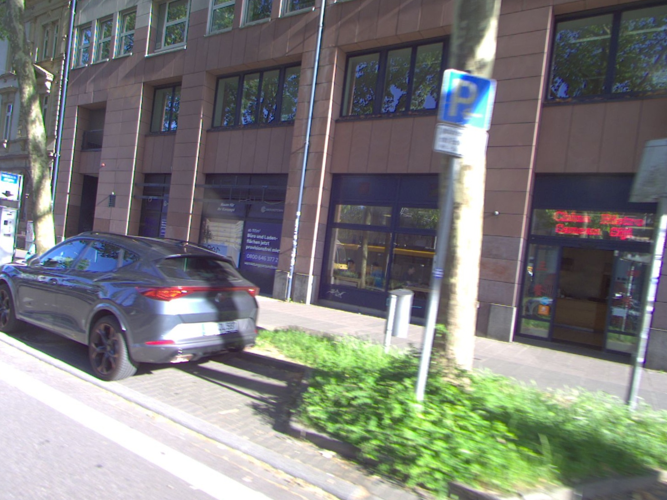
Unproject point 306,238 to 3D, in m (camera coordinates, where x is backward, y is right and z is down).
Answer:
(-13.36, -0.82, -0.33)

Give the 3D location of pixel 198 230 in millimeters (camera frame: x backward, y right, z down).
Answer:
(-16575, -5036, -693)

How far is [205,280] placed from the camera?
4869 mm

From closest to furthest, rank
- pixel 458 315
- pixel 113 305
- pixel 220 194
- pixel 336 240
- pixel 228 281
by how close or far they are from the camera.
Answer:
pixel 458 315 → pixel 113 305 → pixel 228 281 → pixel 336 240 → pixel 220 194

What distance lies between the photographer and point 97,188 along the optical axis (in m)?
22.1

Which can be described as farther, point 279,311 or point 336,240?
point 336,240

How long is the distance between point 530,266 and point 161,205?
1396cm

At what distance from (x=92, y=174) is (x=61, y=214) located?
2.40 meters

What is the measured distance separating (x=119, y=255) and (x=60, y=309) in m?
1.11

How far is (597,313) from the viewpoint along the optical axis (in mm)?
14489

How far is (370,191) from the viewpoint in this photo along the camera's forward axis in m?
13.1

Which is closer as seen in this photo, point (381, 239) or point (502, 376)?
point (502, 376)

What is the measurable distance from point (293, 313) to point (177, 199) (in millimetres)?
8198

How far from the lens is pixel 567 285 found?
63.8 feet

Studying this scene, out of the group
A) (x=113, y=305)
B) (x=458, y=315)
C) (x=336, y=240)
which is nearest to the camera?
(x=458, y=315)

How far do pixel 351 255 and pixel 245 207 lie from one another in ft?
13.4

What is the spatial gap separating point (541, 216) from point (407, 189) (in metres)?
3.59

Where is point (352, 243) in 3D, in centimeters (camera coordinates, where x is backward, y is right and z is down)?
(-1607, 68, -23)

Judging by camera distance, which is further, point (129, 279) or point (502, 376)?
point (502, 376)

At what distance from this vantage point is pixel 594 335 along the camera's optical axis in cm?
1442

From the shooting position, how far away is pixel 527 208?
10.4 m

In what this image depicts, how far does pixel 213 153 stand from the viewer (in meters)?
16.3

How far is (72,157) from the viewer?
824 inches
